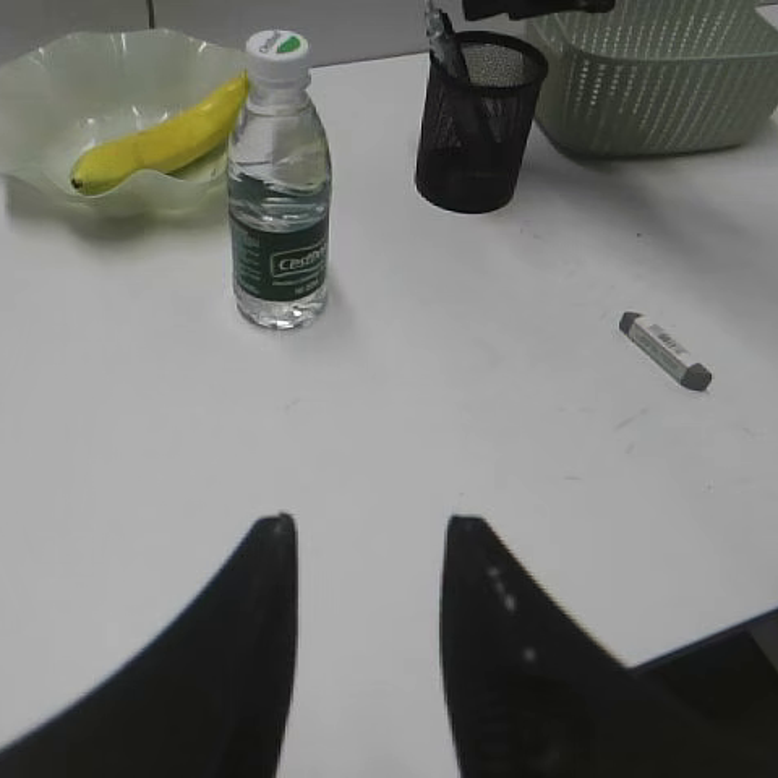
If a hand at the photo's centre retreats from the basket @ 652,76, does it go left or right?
left
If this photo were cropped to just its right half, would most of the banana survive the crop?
no
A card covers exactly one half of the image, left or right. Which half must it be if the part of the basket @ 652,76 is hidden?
right
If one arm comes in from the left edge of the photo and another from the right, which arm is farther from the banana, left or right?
right
